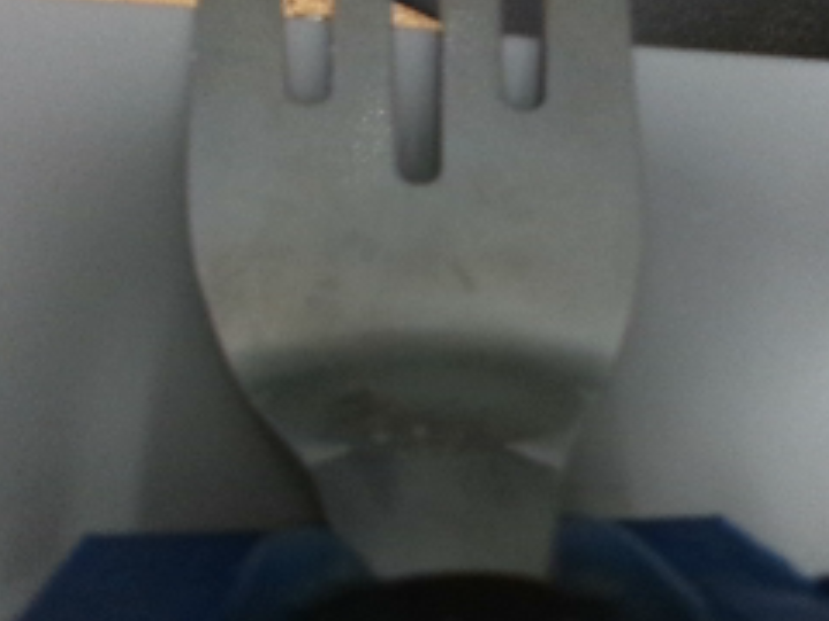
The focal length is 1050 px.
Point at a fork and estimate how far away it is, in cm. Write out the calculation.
Pixel: (423, 332)
Edges: (198, 263), (637, 263)
Size in the image = 637 - 198 = 439 px
Real size ≈ 4.0 cm
Depth = focal length × real size / size in the image = 1050 × 4.0 / 439 = 9.6 cm
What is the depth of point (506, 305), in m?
0.096
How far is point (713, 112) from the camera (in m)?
0.106
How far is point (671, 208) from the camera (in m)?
0.102
